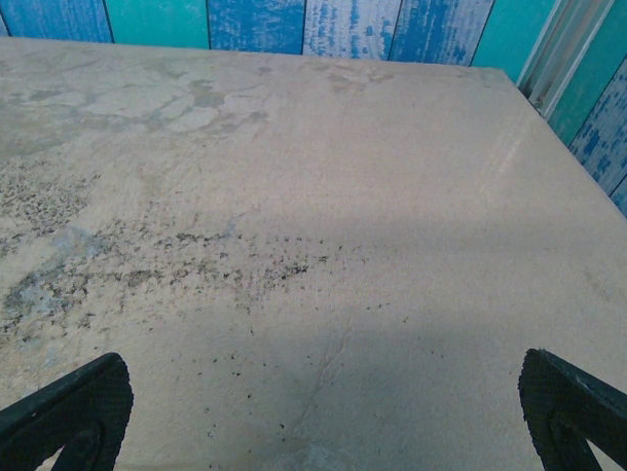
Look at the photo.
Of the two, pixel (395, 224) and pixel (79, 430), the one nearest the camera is pixel (79, 430).
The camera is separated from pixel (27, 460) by 0.07 metres.
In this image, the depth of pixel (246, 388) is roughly 0.18 metres.
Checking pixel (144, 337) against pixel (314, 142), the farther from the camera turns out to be pixel (314, 142).
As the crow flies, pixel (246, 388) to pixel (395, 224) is 0.14 metres.
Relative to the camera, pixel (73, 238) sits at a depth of 0.23 metres.
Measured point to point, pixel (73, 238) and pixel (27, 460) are 0.19 metres apart.
